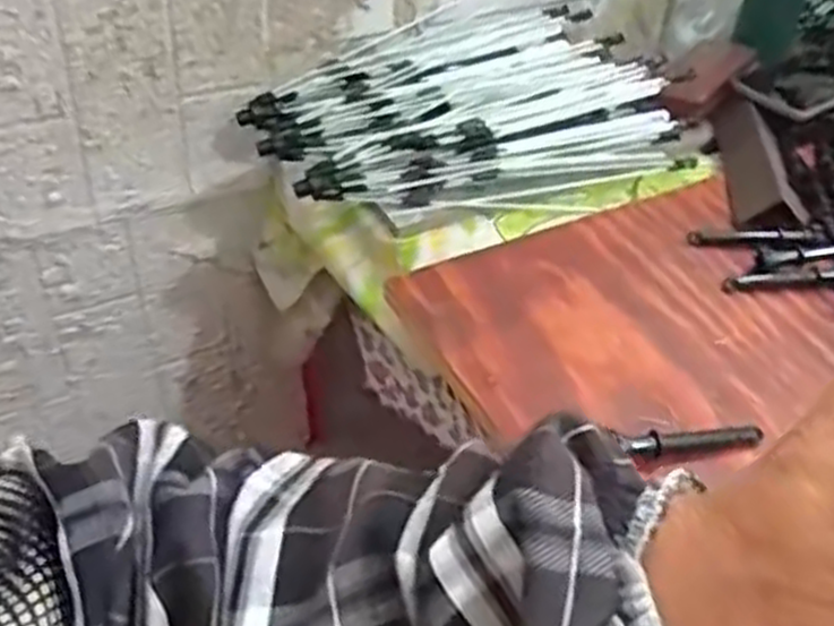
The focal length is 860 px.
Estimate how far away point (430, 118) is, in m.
0.69
